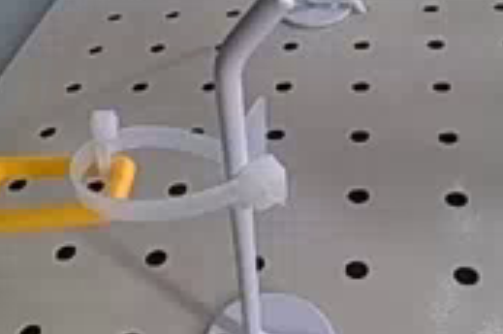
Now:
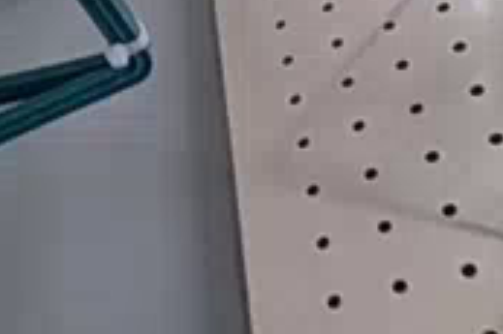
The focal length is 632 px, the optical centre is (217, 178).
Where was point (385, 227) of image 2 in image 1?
[65, 255]
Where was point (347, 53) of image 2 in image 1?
[160, 60]
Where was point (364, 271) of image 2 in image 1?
[2, 301]
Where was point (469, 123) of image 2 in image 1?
hidden
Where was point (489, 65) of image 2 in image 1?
[305, 114]
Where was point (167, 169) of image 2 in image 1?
out of view
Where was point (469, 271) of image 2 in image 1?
out of view
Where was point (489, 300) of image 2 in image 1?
out of view
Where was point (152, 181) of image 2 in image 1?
out of view
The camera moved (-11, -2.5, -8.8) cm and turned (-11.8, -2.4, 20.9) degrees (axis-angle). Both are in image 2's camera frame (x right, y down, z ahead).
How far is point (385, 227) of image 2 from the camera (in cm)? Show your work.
Match in image 1: (65, 255)
Lens distortion: small
Corrected for the turn = (65, 255) rotated by (11.8, 2.4, -20.9) degrees = (107, 171)
Shift in x = 107 - 385 = -278 px
Pixels from centre = 107 - 217 = -110 px
Depth = (focal length * move right - pixels from centre * move ahead) / shift = (632 * (-11) - (-110) * (-8.8)) / (-278) = (-6952 - 968) / (-278) = -7920 / (-278) = 28.5 cm
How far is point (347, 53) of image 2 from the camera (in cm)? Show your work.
Match in image 1: (160, 60)
Lens distortion: small
Corrected for the turn = (160, 60) rotated by (11.8, 2.4, -20.9) degrees = (119, -53)
Shift in x = 119 - 347 = -228 px
Pixels from centre = 119 - 217 = -98 px
Depth = (focal length * move right - pixels from centre * move ahead) / shift = (632 * (-11) - (-98) * (-8.8)) / (-228) = (-6952 - 862.4) / (-228) = -7814.4 / (-228) = 34.3 cm
